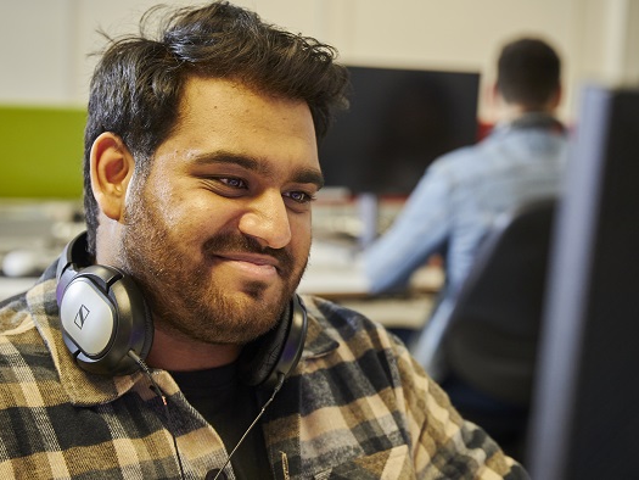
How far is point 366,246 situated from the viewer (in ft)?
9.05

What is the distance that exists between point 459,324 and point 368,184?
78 cm

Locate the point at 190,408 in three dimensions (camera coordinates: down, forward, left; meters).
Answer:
(0.17, 0.95, 0.13)

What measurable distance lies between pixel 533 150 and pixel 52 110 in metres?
1.41

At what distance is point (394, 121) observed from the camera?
2.66 m

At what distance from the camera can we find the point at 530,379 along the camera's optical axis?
2.00 metres

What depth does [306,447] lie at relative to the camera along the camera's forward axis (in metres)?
1.02

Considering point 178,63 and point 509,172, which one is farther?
point 509,172

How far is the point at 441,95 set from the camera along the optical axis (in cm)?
272

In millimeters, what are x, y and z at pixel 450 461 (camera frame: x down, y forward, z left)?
(273, 1131, -162)

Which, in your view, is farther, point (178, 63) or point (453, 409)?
point (453, 409)

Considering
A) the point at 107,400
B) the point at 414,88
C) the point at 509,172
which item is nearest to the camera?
the point at 107,400

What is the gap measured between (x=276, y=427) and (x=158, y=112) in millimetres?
366

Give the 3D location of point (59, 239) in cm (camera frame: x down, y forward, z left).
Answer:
(0, 267, 75)

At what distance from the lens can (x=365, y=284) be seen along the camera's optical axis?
7.65ft

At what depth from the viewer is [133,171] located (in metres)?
1.00

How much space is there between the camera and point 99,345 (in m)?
0.89

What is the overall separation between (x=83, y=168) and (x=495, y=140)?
1.44 meters

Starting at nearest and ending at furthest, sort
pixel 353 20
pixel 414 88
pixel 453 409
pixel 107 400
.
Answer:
pixel 107 400 → pixel 453 409 → pixel 414 88 → pixel 353 20

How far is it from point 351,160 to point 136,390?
176 cm

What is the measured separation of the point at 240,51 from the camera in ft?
3.24

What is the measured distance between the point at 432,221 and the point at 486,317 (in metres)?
0.37

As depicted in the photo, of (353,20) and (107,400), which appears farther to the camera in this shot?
(353,20)
